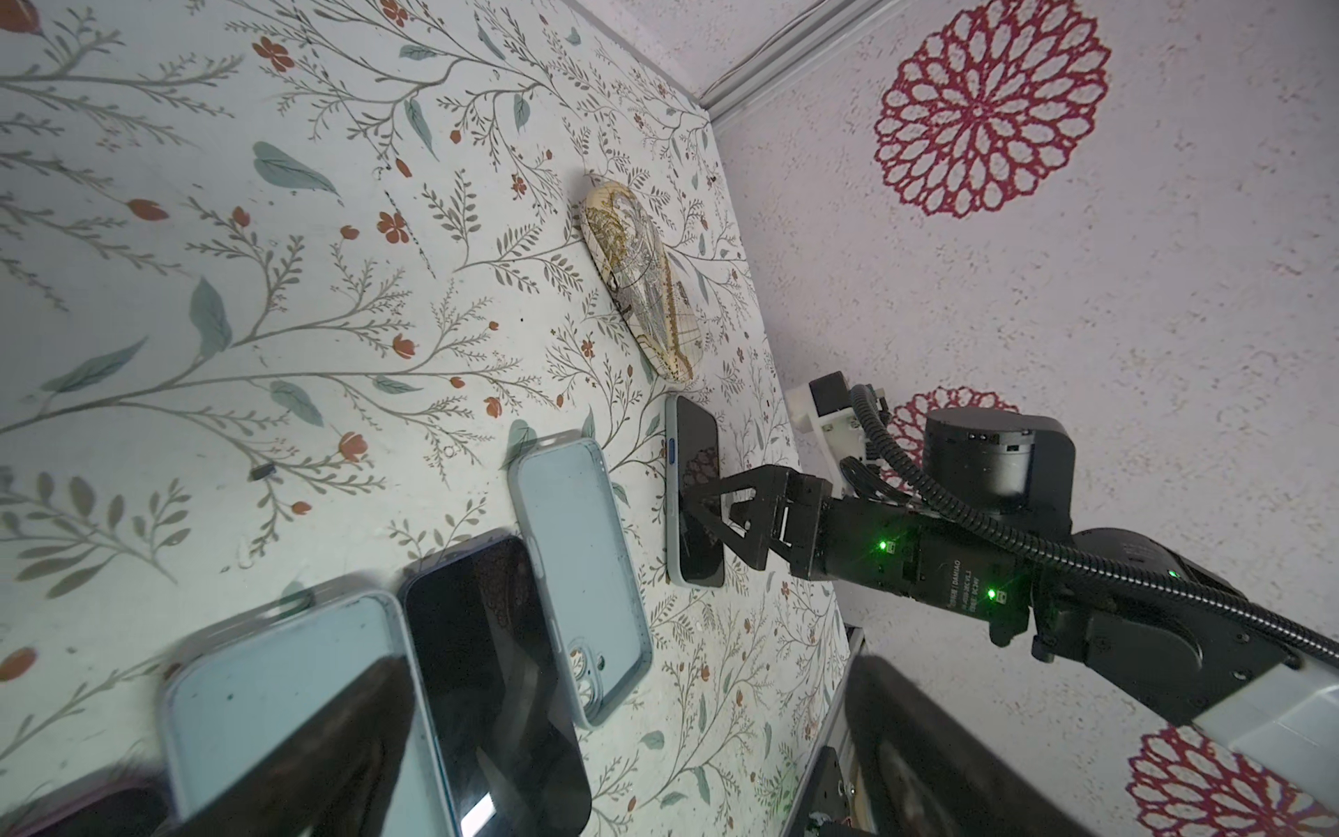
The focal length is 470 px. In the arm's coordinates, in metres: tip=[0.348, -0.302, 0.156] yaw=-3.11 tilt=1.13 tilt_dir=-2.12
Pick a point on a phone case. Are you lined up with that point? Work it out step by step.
Phone case: pixel (555, 478)
Spot straight below the gripper: (354, 652)
Offset right in the image ≈ 0.094 m
Offset up in the image ≈ 0.084 m
Image right, in the arm's axes = (cos(yaw), sin(yaw)) = (cos(-3.11), sin(-3.11)) = (-1.000, -0.032)
Image up, in the arm's axes = (-sin(yaw), cos(yaw)) = (0.032, -1.000)
Move = offset right · image right + offset up · image up = 0.094 · (-1.000, -0.032) + 0.084 · (0.032, -1.000) = (-0.091, -0.087) m
Target = tip + move = (0.348, -0.302) + (-0.091, -0.087) = (0.257, -0.389) m
Distance to move = √((-0.091)² + (-0.087)²) = 0.126 m
Lined up (within 0.02 m)? 0.126 ≥ 0.02, so no
